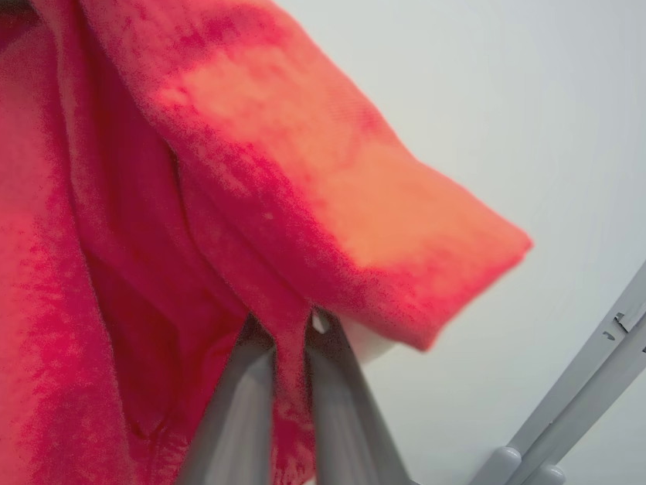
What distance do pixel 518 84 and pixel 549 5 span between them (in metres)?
0.09

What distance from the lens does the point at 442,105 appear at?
0.56 m

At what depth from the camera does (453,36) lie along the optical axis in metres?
0.53

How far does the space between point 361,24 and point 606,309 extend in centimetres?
51.9

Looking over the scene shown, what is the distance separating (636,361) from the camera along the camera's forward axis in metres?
0.58

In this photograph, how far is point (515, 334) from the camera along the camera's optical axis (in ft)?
2.00

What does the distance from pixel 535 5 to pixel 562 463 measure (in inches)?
25.86

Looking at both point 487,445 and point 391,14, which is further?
point 487,445

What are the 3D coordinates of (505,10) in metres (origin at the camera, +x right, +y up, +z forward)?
(0.217, 0.277, 0.512)

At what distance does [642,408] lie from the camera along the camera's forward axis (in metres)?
0.58

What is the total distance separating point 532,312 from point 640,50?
1.131ft

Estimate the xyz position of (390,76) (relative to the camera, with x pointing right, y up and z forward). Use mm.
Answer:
(90, 223, 565)

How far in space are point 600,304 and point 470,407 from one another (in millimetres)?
245

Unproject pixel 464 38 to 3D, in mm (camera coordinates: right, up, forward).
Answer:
(176, 254, 532)

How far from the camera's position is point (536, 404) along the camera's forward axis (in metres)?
0.62

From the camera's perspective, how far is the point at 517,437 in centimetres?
63.4

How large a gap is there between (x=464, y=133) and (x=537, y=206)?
14.0 cm

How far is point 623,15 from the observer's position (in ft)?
1.59

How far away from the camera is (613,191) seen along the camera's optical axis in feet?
1.76

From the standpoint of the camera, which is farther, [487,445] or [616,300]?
[487,445]
